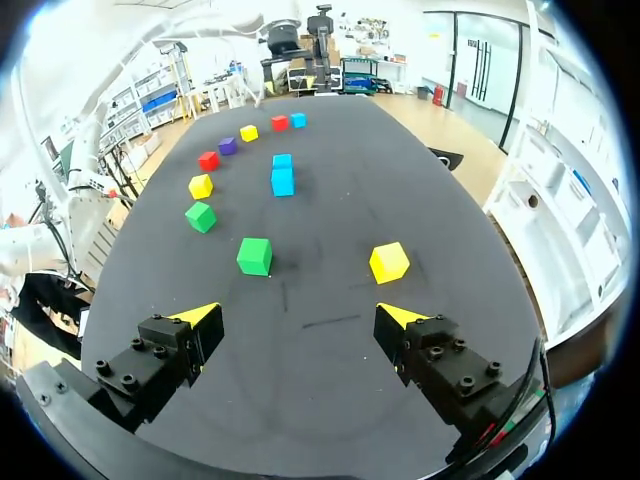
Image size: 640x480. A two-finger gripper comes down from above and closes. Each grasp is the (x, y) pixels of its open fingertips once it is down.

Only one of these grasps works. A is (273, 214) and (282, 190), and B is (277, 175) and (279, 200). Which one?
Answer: B

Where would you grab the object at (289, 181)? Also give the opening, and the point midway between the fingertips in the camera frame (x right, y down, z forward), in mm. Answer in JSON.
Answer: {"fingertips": [[267, 187], [301, 185]], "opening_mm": 53, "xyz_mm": [-33, -71, 321]}

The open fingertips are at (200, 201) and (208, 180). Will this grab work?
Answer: Yes

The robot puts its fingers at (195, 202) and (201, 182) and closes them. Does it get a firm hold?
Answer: Yes

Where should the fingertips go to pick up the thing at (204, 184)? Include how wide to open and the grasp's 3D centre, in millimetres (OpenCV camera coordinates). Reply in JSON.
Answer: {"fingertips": [[186, 199], [215, 179]], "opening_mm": 64, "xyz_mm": [-188, -78, 340]}

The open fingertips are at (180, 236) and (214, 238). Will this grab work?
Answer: No

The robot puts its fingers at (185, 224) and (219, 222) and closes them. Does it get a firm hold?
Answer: Yes

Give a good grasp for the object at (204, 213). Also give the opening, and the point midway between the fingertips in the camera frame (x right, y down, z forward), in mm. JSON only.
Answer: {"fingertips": [[190, 234], [214, 209]], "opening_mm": 55, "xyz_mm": [-152, -17, 286]}

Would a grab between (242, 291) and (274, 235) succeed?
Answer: Yes

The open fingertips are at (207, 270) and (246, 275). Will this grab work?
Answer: No

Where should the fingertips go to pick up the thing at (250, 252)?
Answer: [[253, 291], [263, 236]]

